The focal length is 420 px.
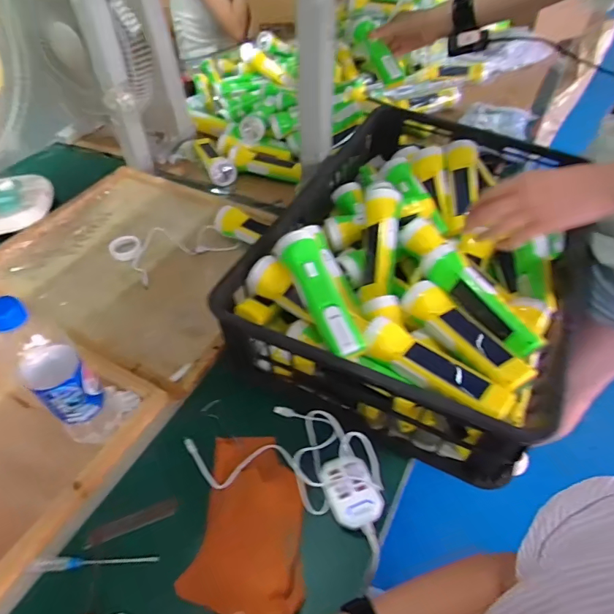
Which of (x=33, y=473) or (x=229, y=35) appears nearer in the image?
(x=33, y=473)

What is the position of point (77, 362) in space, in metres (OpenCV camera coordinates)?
(-0.244, 0.059, 0.450)

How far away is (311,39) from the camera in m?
0.58

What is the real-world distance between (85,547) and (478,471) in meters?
0.45

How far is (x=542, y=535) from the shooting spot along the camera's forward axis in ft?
0.97

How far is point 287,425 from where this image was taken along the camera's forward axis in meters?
0.55

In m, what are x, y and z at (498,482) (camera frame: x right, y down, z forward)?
(0.228, 0.209, 0.502)

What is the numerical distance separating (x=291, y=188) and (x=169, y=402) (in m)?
0.52

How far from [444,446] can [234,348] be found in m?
0.30

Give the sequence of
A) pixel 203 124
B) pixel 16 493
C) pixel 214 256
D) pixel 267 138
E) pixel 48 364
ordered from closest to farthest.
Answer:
pixel 48 364 < pixel 16 493 < pixel 214 256 < pixel 267 138 < pixel 203 124

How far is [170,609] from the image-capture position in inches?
16.97

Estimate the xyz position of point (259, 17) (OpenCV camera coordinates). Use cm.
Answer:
(-17.1, -104.8, 153.5)

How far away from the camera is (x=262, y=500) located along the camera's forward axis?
0.47 m

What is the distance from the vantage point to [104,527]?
48.0cm

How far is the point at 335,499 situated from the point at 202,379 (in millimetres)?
242

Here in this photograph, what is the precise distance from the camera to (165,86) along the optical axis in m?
0.94

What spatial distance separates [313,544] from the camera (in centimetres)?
58.3

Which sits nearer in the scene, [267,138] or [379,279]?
[379,279]

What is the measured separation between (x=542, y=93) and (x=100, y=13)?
1.21m

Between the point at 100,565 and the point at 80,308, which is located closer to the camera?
the point at 100,565

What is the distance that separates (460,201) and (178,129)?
67.6 centimetres

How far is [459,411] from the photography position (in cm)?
41.7

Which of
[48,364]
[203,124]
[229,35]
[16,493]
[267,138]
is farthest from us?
[229,35]
